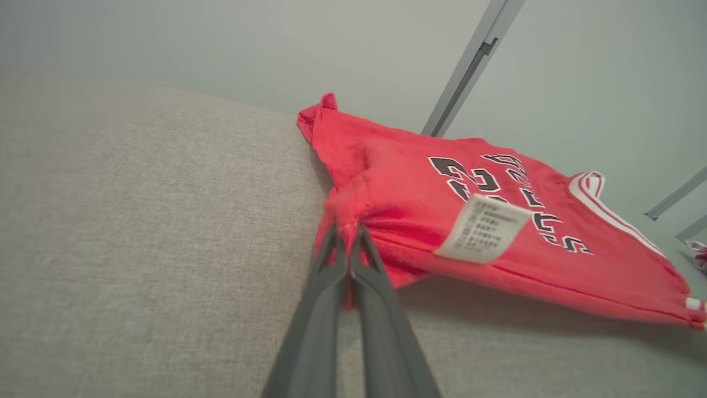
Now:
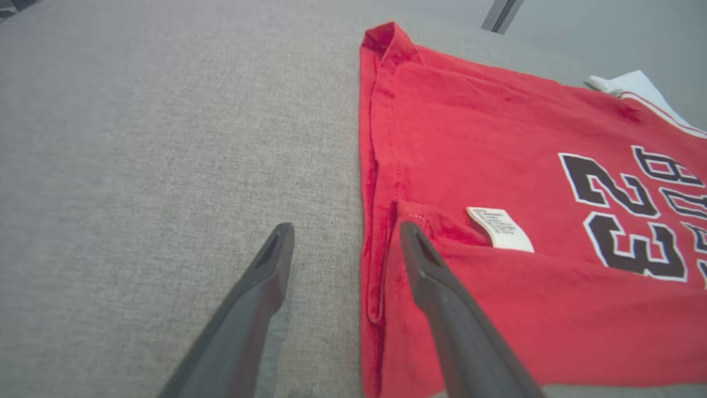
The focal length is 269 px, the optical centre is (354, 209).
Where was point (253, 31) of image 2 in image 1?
[147, 197]
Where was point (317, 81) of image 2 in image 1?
[234, 296]
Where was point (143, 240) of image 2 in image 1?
out of view
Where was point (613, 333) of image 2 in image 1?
out of view
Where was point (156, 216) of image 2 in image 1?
out of view
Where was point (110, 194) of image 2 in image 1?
out of view
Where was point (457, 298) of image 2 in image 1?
on the gripper
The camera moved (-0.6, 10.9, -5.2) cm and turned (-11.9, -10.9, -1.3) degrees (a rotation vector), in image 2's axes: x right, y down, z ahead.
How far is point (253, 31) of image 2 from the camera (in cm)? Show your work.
In image 1: (147, 197)
Lens distortion: small
With the camera's turn undone = (147, 197) rotated by (11.9, 10.9, 1.3) degrees = (215, 140)
Shift in y = 140 - 31 = 109 px
Pixels from centre = 140 - 209 = -69 px
Depth = (focal length × move down - pixels from centre × move ahead) / shift = (269 × 10.9 - (-69) × (-5.2)) / 109 = (2932.1 - 358.8) / 109 = 2573.3 / 109 = 23.6 cm
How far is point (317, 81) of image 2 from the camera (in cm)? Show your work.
In image 1: (234, 296)
Lens distortion: small
With the camera's turn undone = (234, 296) rotated by (11.9, 10.9, 1.3) degrees = (294, 232)
Shift in y = 232 - 81 = 151 px
Pixels from centre = 232 - 209 = 23 px
Depth = (focal length × move down - pixels from centre × move ahead) / shift = (269 × 10.9 - 23 × (-5.2)) / 151 = (2932.1 - (-119.6)) / 151 = 3051.7 / 151 = 20.2 cm
